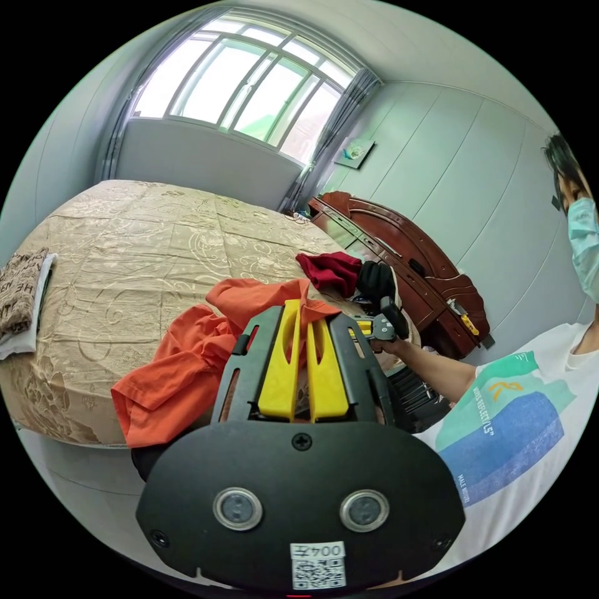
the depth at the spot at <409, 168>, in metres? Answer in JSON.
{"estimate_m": 1.428}
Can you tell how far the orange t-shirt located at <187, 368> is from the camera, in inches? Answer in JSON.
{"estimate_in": 13.0}
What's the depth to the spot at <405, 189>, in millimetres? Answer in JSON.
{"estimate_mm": 1512}
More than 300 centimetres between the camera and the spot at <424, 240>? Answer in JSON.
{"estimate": false}
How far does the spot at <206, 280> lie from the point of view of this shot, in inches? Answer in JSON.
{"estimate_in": 24.6}
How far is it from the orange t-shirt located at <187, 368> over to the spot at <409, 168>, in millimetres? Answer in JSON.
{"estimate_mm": 2528}
